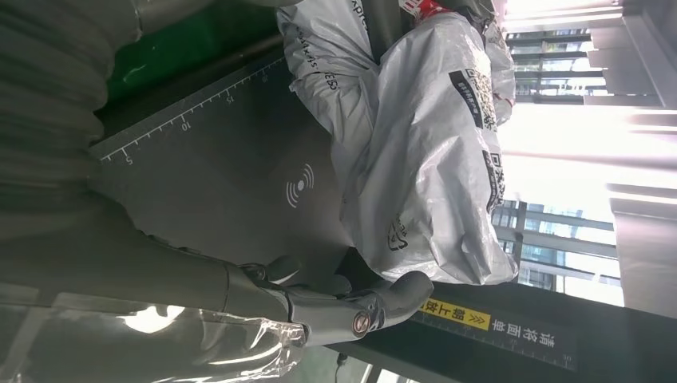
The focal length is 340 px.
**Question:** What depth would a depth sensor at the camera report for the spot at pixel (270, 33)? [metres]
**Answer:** The spot at pixel (270, 33) lies at roughly 0.327 m from the camera.

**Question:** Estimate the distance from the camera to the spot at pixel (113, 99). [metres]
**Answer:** The spot at pixel (113, 99) appears at a camera distance of 0.230 m.

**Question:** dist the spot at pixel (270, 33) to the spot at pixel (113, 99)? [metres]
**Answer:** The segment joining the spot at pixel (270, 33) and the spot at pixel (113, 99) has a length of 0.158 m.

